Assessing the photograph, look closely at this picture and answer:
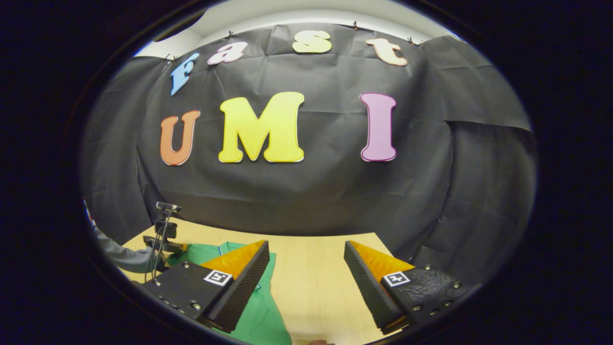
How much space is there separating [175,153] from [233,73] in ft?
1.73

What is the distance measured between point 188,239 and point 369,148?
0.89 metres

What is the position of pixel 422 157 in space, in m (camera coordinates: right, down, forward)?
(0.521, -0.097, 0.554)

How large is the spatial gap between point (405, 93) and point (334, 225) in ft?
2.53

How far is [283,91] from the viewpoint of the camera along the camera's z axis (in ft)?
1.75

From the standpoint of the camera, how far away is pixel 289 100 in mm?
536

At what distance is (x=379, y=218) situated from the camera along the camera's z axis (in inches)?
24.09

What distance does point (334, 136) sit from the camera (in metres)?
0.55

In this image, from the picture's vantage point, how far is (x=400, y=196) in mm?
588

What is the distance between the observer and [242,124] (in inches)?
21.60

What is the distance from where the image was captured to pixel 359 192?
0.59 meters

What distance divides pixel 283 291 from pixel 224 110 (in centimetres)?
77.7

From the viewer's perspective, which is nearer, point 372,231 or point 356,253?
point 356,253

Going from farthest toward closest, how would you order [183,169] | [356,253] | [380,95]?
[183,169]
[380,95]
[356,253]

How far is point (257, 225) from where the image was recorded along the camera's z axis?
2.027ft

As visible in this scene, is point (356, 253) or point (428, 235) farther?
point (428, 235)

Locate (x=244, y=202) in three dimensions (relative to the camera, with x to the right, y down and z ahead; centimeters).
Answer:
(-26.0, 12.2, 59.3)
